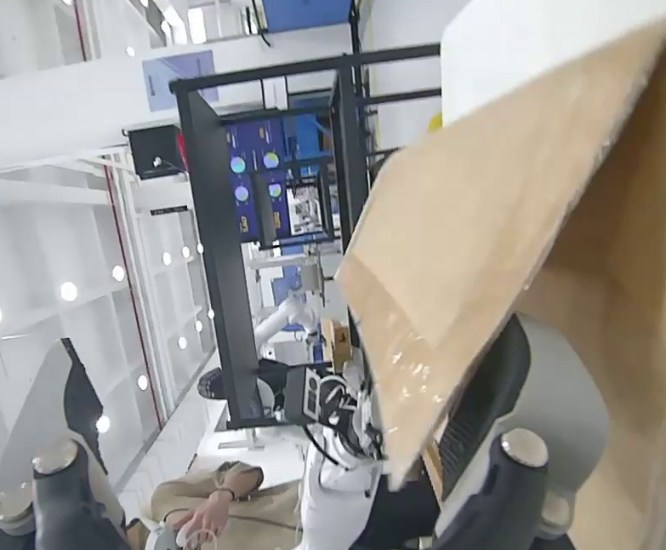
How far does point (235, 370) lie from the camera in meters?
0.910

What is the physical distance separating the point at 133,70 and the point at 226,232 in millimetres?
3138

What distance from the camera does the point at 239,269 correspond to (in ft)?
3.471

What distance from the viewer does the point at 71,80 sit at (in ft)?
10.621

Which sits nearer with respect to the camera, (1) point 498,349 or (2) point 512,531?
(2) point 512,531

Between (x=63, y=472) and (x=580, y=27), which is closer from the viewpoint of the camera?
(x=63, y=472)

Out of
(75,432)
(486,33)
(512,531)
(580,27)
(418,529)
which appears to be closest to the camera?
(512,531)

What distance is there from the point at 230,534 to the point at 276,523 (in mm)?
105

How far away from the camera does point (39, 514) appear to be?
63mm

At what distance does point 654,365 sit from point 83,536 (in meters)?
0.129

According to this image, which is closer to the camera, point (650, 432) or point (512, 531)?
point (512, 531)

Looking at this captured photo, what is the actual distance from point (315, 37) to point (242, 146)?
1.212 m

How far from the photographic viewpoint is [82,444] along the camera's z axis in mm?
76

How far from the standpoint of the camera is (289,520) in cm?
91.1

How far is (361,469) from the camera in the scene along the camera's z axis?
21.87 inches

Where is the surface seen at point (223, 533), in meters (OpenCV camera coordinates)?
(-0.249, 0.586, 0.877)

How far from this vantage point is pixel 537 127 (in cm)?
12.0

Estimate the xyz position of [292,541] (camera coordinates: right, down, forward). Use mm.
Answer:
(-91, 583, 857)

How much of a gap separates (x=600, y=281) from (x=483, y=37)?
0.509 meters

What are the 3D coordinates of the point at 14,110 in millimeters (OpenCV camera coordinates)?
(-2683, -1380, 3200)

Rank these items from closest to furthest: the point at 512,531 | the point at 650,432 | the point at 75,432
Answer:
the point at 512,531, the point at 75,432, the point at 650,432

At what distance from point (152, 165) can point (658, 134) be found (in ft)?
12.980

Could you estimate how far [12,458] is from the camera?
0.244 feet
